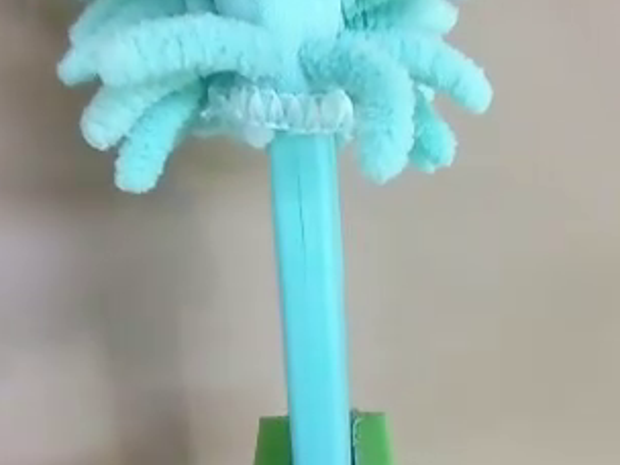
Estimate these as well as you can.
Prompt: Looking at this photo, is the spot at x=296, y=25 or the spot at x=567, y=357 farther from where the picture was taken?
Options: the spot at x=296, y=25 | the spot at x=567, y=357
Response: the spot at x=567, y=357

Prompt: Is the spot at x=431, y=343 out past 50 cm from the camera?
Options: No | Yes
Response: No

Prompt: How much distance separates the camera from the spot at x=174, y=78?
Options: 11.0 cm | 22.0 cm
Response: 11.0 cm

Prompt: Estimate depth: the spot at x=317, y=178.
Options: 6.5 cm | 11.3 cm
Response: 11.3 cm

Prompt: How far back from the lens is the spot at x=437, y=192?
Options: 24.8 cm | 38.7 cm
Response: 24.8 cm

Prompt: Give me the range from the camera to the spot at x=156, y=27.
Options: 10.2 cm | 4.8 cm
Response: 10.2 cm

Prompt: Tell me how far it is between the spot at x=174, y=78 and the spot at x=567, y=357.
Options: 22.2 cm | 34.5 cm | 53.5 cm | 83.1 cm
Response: 22.2 cm

